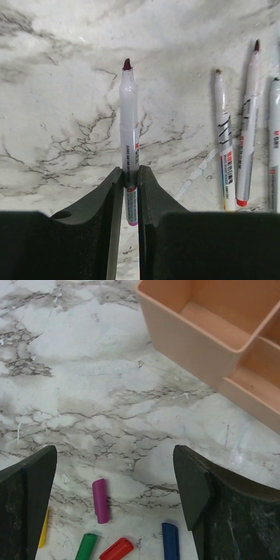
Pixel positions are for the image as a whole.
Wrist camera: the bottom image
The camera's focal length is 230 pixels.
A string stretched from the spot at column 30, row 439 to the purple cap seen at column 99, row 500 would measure 10.8 centimetres.
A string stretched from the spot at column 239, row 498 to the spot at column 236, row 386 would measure 13.1 centimetres.
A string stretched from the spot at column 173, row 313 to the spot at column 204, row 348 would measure 3.2 centimetres.
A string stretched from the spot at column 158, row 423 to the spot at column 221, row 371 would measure 7.9 centimetres.
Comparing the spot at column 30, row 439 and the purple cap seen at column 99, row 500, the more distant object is the spot at column 30, row 439.
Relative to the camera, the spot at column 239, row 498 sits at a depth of 6.7 centimetres.
